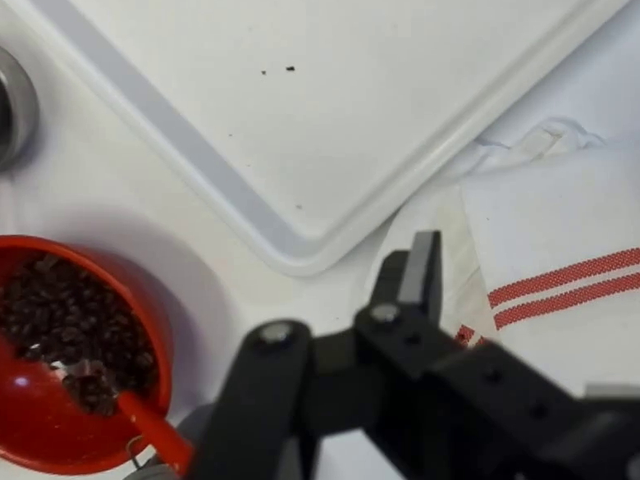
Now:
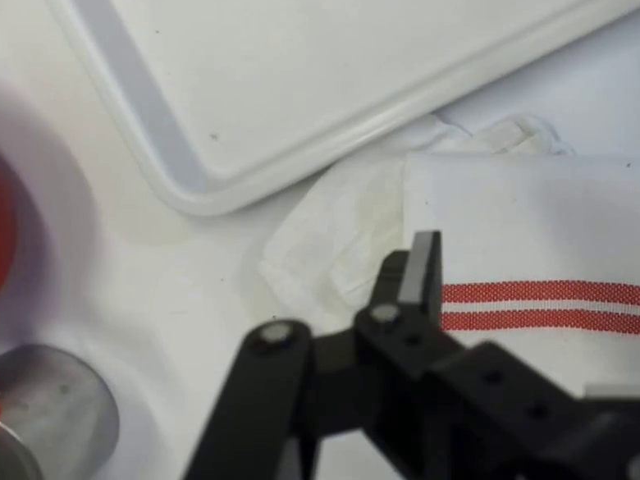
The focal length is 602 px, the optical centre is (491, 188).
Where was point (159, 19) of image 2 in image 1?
[229, 124]
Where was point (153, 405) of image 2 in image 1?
hidden
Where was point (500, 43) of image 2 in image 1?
[512, 67]
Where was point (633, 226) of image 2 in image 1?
out of view
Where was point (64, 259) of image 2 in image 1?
[210, 334]
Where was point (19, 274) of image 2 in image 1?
[179, 354]
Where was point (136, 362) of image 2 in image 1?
hidden
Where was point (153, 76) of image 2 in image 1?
[238, 172]
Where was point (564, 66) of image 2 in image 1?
[572, 71]
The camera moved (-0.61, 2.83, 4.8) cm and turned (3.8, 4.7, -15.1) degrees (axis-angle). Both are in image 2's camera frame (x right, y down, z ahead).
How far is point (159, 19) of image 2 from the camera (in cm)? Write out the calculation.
Same point in image 1: (229, 124)
Lens distortion: small
Without the rotation = (229, 124) rotated by (-3.8, -4.7, 15.1) degrees = (193, 88)
Disparity in y = 88 - 19 = 69 px
Pixels from centre = 88 - 188 = -100 px
Depth = (focal length * move down - pixels from centre * move ahead) / disparity = (602 * 2.83 - (-100) * 4.8) / 69 = (1703.66 - (-480)) / 69 = 2183.66 / 69 = 31.6 cm
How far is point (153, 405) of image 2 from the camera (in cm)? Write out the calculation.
Same point in image 1: hidden, so can't triangulate
Depth ~ 35.9 cm
